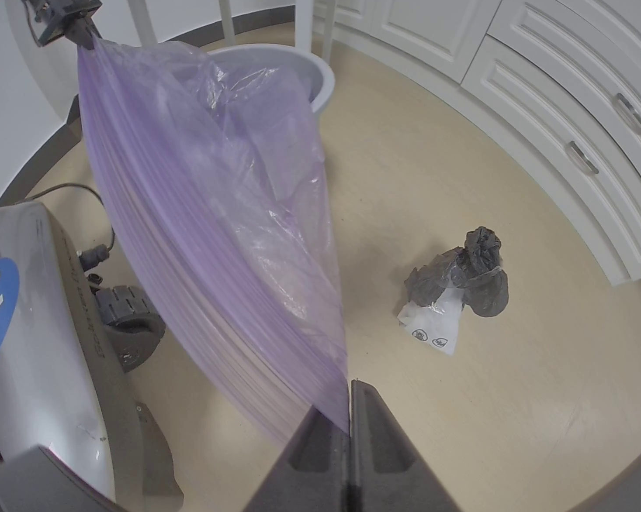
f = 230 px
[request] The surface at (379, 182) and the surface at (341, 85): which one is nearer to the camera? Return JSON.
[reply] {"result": "surface at (379, 182)"}
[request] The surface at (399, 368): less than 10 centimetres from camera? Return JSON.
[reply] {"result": false}
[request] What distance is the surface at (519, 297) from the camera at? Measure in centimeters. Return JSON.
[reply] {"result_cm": 34.8}
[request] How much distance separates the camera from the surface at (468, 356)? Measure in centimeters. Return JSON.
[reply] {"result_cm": 30.9}
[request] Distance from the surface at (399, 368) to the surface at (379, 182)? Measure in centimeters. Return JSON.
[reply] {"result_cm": 34.9}
